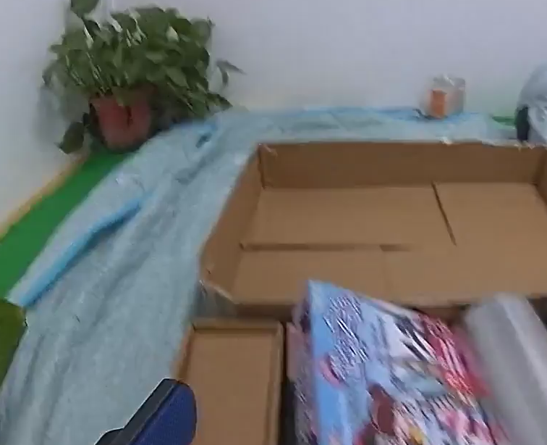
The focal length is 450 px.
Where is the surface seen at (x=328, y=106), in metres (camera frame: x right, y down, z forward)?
(0.139, -0.310, 1.157)

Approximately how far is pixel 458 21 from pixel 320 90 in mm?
406

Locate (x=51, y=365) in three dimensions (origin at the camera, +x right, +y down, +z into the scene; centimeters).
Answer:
(-24.2, 14.1, 41.2)

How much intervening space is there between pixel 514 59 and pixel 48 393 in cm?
122.1

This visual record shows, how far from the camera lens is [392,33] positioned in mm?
1039

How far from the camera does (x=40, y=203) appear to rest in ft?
2.755

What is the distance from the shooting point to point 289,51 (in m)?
1.094

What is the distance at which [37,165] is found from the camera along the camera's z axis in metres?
0.807

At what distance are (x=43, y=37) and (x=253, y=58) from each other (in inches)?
21.57

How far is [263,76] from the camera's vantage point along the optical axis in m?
1.131

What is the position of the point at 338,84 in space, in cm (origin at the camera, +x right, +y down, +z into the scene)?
(16.0, -36.3, 112.5)

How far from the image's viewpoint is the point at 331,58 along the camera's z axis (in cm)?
109.4

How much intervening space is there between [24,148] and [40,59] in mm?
178

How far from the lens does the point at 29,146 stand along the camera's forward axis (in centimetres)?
77.7

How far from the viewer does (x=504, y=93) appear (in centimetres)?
106.0

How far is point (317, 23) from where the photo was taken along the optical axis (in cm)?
105.1
